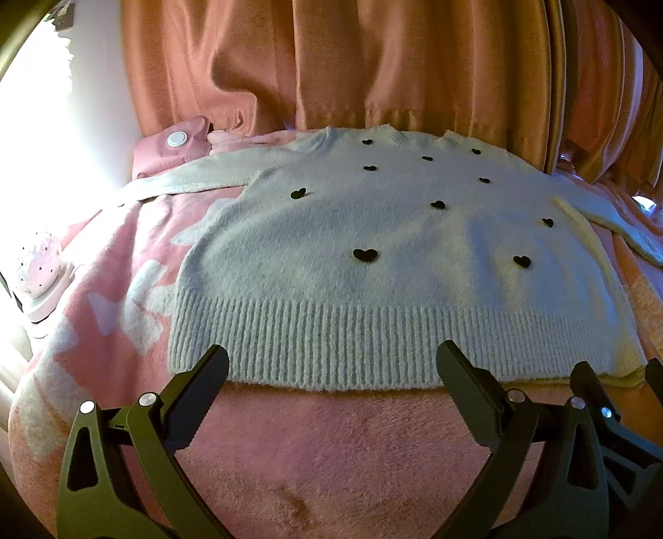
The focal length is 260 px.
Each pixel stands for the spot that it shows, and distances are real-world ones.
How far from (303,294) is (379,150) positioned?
32.6 centimetres

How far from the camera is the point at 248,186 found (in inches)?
12.72

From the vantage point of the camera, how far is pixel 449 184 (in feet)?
0.993

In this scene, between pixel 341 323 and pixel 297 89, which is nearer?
pixel 341 323

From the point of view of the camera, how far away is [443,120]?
45.6cm

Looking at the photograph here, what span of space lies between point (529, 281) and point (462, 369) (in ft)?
0.537

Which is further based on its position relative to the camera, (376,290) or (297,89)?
(297,89)

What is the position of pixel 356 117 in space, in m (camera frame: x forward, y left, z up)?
(0.489, -0.052, 0.333)

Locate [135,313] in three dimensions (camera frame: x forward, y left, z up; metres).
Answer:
(0.181, 0.184, -0.043)

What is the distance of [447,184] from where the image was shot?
30.1 cm

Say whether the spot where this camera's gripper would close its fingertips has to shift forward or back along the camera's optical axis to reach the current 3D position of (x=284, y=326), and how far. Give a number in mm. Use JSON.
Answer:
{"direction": "forward", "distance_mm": 34}

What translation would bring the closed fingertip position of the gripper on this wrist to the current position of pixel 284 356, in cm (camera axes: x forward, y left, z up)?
(2.0, 3.0, -2.1)

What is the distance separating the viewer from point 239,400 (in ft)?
0.445

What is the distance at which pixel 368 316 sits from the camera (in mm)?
166

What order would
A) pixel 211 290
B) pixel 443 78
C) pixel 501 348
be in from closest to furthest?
pixel 501 348, pixel 211 290, pixel 443 78

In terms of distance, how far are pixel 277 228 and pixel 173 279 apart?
11.7 centimetres

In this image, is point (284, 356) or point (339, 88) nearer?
point (284, 356)

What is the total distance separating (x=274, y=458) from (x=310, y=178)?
313 millimetres

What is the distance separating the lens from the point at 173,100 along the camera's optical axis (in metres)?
0.509

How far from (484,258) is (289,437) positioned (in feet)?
0.691

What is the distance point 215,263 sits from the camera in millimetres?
209

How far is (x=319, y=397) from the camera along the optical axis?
0.137 m

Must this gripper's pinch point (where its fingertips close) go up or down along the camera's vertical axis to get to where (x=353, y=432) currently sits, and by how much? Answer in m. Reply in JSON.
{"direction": "down", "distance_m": 0.057}

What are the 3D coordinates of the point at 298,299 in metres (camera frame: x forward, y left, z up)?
(0.179, 0.025, -0.022)

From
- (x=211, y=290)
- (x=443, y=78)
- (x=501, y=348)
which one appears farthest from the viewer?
(x=443, y=78)

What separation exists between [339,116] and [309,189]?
30.5 cm

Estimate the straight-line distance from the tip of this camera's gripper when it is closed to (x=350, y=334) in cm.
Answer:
3.1
